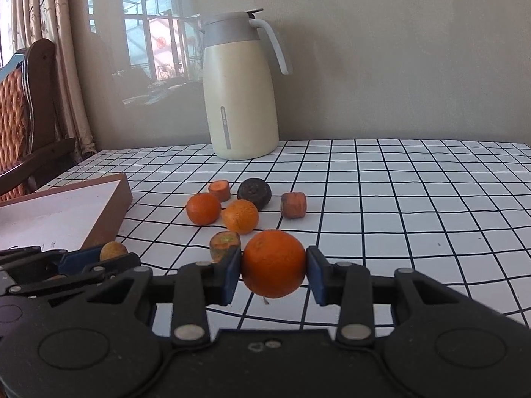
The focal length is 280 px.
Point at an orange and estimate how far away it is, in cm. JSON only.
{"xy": [274, 263], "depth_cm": 12.1}
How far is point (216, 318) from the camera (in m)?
0.20
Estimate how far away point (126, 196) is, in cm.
38.7
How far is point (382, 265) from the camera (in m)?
0.24
